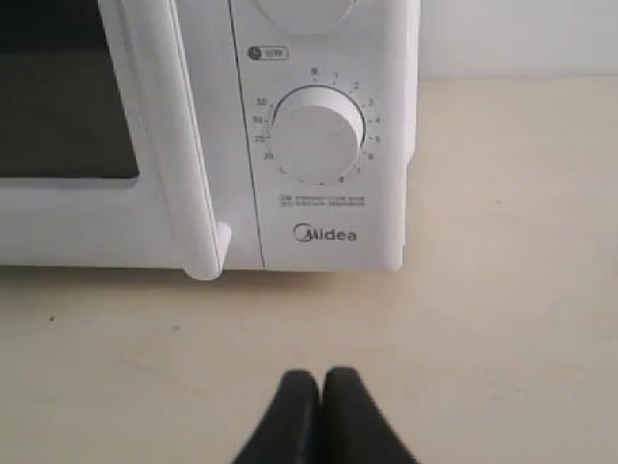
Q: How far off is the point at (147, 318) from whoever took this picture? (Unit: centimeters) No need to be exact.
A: 40
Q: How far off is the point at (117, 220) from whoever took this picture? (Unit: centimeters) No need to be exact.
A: 38
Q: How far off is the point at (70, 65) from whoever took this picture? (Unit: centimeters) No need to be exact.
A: 34
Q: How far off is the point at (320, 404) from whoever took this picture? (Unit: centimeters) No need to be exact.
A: 10
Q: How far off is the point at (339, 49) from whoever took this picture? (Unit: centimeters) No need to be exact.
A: 32
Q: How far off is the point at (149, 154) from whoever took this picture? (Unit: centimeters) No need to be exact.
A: 36
